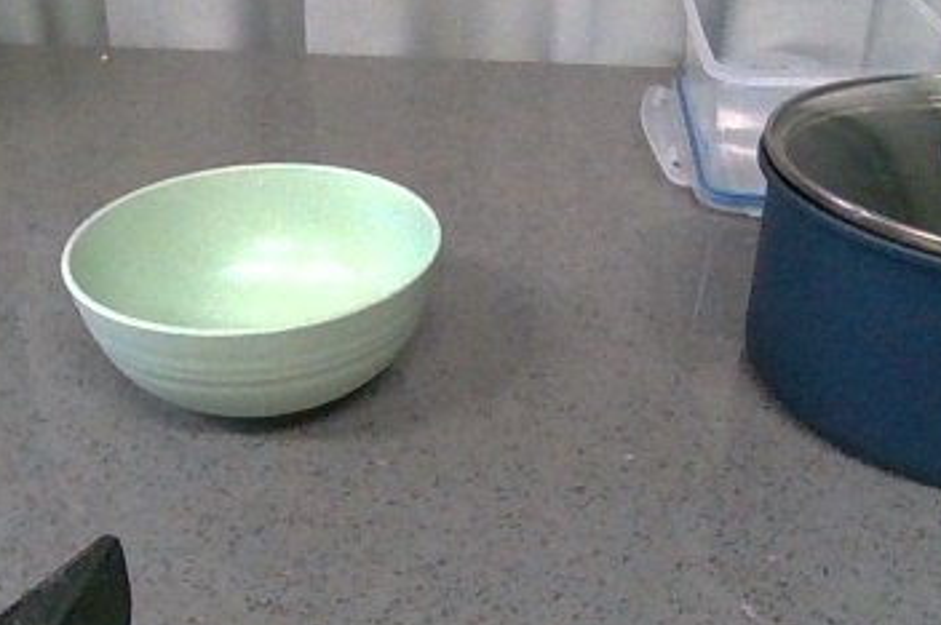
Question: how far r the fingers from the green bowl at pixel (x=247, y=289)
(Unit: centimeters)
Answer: 34.9

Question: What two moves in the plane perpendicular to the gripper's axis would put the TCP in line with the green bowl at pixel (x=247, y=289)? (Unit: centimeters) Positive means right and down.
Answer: -9.5, 13.4

